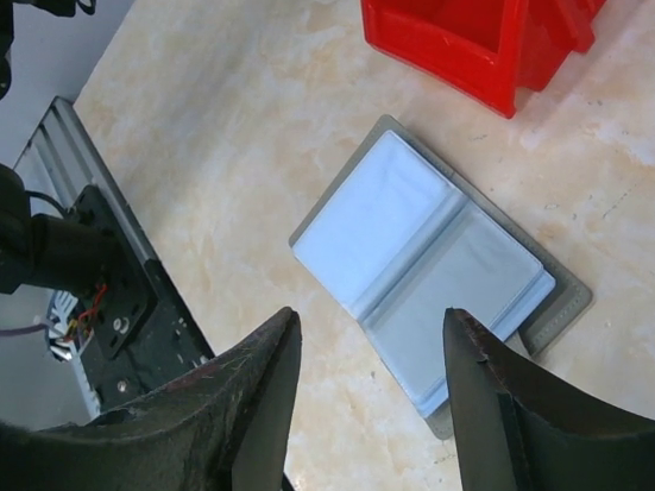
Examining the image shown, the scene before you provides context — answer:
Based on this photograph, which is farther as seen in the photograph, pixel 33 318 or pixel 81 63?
pixel 81 63

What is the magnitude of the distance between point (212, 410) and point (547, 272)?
0.625 ft

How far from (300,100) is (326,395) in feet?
0.712

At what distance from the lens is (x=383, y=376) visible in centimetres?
28.8

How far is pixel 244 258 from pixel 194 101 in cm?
18.4

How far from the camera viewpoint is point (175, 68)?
0.530 meters

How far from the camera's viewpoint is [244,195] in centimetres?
40.8

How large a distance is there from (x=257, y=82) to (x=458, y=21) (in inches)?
7.24

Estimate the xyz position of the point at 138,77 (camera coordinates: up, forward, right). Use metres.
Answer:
(0.179, 0.574, -0.200)

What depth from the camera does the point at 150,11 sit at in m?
0.599

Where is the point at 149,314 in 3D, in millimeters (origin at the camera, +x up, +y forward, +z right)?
(-57, 442, -145)

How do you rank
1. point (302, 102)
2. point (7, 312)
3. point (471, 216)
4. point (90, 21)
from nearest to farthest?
point (471, 216) → point (302, 102) → point (7, 312) → point (90, 21)

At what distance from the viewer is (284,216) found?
1.221 ft

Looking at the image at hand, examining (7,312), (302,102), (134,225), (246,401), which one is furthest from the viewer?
(7,312)

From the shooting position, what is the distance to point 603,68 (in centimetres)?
24.7

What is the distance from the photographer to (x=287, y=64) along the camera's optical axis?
0.415 metres

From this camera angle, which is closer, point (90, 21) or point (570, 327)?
point (570, 327)

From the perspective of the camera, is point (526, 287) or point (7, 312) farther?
point (7, 312)

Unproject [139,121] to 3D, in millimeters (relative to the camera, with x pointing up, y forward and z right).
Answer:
(126, 549, -190)

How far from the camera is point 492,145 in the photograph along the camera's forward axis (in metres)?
0.278

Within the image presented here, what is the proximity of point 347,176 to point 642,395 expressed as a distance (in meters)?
0.194

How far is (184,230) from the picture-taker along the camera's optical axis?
447 mm

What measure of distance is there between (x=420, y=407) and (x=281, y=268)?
149 mm
